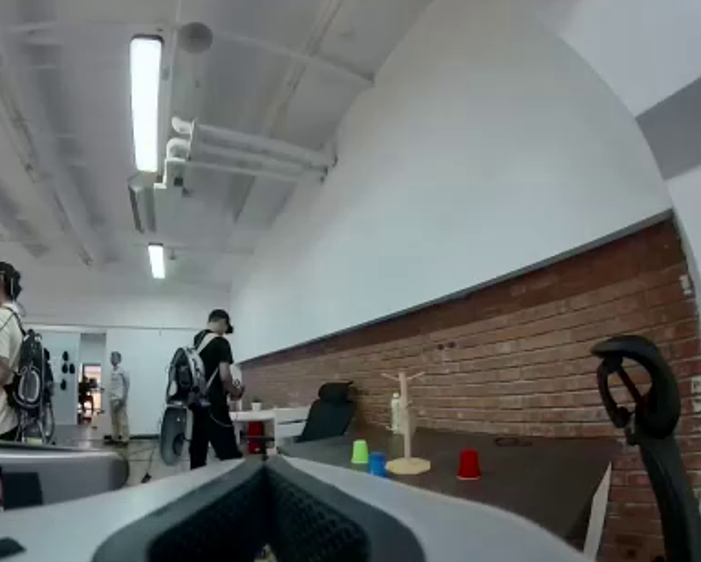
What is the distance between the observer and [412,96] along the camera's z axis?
5.297ft

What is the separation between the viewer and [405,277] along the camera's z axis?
1611 millimetres

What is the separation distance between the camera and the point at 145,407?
12.190ft

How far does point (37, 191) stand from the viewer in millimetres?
2079

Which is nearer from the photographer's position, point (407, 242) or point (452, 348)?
point (452, 348)

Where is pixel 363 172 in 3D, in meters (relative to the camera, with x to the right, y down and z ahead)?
(0.113, -0.777, 2.010)

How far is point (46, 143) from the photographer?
159.2 cm

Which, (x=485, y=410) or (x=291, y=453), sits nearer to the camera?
(x=291, y=453)

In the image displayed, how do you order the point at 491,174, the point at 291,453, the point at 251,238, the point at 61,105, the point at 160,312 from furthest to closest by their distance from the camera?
the point at 160,312
the point at 251,238
the point at 61,105
the point at 491,174
the point at 291,453

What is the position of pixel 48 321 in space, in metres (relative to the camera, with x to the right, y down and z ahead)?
(-5.607, 0.596, 3.136)

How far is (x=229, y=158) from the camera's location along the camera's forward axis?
207.6cm

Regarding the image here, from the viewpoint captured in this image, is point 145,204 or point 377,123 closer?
point 377,123

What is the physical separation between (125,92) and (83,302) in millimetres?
4347

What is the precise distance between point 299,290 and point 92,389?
5707 millimetres

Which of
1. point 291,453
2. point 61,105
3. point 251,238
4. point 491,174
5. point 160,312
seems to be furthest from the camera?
point 160,312

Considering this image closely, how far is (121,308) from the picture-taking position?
13.339 feet

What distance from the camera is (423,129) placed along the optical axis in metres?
1.55

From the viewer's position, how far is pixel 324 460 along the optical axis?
983mm

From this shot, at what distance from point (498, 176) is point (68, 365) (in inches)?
322.81

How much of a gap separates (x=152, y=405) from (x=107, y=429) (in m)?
0.98

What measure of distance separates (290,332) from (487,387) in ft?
6.70

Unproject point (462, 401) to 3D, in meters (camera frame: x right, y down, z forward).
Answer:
(0.592, 0.586, 1.345)

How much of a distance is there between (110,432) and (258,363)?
3.09 meters
